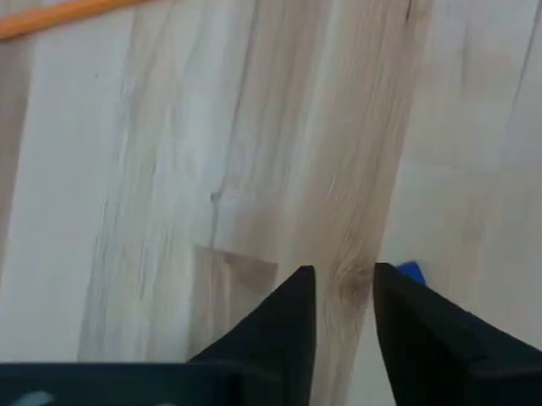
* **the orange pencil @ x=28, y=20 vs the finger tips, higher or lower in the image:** higher
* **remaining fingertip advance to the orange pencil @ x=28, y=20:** 0.103 metres
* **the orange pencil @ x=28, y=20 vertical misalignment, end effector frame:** up by 0.074 metres
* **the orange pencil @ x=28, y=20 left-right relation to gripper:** left
